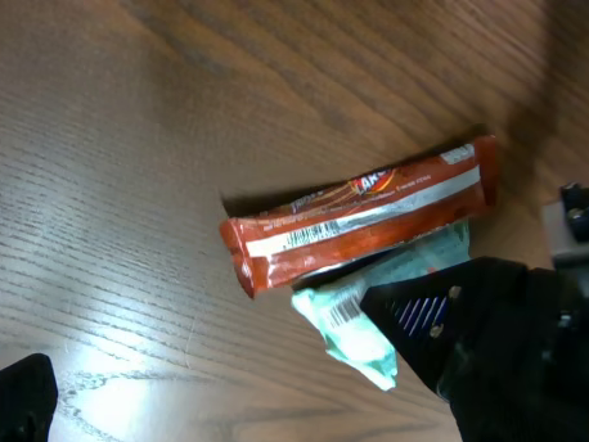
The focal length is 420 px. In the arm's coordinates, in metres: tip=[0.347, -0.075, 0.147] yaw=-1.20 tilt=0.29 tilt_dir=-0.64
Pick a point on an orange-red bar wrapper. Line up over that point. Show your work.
Orange-red bar wrapper: at (390, 206)
Where the gripper would land: (182, 211)
Offset right in the picture ≈ 0.118 m
Offset up in the picture ≈ 0.003 m
Picture right, in the arm's axes = (cos(yaw), sin(yaw)) = (cos(-1.20), sin(-1.20)) = (0.362, -0.932)
Picture up, in the arm's axes = (-sin(yaw), cos(yaw)) = (0.932, 0.362)
Move = offset right · picture right + offset up · picture up = 0.118 · (0.362, -0.932) + 0.003 · (0.932, 0.362) = (0.046, -0.109) m
Target = tip + move = (0.347, -0.075) + (0.046, -0.109) = (0.393, -0.184) m
Distance to move = √(0.046² + (-0.109)²) = 0.118 m
Already lined up (within 0.02 m)? 0.118 ≥ 0.02, so no
